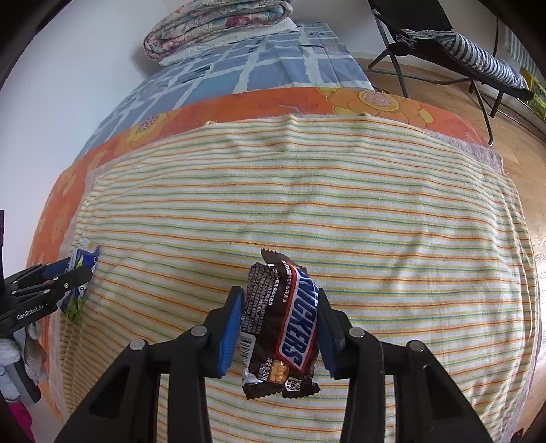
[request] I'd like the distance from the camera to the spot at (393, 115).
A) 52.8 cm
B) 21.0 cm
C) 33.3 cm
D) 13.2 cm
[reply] B
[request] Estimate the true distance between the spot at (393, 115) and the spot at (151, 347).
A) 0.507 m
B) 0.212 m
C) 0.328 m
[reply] C
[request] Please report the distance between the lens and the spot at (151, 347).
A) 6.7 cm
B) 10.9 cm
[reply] A
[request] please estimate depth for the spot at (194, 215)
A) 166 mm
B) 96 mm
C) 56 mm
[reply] A
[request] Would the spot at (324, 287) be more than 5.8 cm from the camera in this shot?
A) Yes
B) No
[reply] A
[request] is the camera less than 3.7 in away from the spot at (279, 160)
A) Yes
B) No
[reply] B
